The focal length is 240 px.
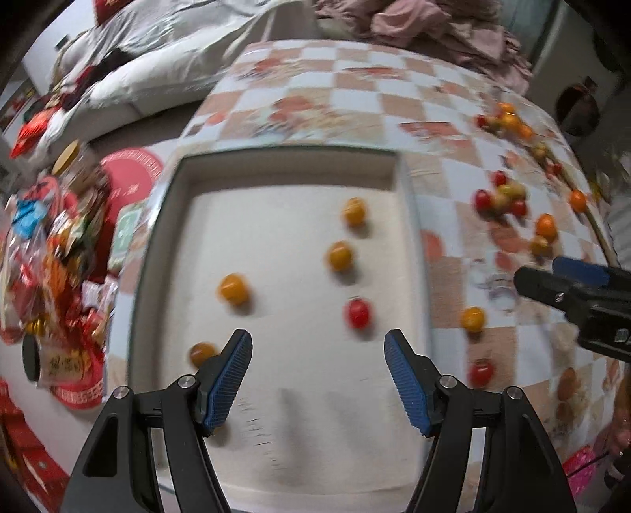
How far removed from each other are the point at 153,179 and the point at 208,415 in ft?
2.040

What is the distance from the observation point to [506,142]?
26.0 centimetres

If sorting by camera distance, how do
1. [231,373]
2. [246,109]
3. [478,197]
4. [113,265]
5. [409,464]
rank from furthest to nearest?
[113,265]
[246,109]
[478,197]
[409,464]
[231,373]

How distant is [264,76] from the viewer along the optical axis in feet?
0.982

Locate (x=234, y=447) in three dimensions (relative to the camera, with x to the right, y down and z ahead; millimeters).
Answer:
(-63, 133, 139)

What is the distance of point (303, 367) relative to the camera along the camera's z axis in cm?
16.2

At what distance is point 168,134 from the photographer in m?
1.020

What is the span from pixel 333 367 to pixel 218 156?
207mm

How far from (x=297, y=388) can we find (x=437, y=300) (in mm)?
131

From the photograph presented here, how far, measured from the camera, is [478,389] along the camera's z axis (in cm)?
15.8

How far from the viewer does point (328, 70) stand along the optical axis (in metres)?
0.304

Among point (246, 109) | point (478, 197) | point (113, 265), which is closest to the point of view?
point (478, 197)

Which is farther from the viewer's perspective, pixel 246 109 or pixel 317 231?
pixel 246 109

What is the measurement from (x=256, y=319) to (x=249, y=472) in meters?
0.125

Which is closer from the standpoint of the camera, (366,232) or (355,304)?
(355,304)

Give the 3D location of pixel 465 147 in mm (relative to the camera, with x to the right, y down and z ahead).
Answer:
(193, -160, 247)

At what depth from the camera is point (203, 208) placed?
210mm

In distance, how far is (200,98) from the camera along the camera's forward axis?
872mm

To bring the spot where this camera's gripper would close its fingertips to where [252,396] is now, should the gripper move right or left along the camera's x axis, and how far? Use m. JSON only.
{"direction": "left", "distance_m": 0.046}

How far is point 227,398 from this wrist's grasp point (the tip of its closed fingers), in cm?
6.3

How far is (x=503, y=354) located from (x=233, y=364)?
0.730 ft

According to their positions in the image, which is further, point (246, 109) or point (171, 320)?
point (246, 109)

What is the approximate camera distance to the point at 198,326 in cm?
17.1

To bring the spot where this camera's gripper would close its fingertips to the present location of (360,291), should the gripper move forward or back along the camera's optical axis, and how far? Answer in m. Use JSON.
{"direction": "forward", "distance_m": 0.052}

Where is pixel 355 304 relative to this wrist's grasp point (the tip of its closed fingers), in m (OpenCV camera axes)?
(0.026, -0.011, 0.032)

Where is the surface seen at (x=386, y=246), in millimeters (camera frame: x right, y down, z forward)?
(57, -19, 196)

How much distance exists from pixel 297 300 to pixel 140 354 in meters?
0.135
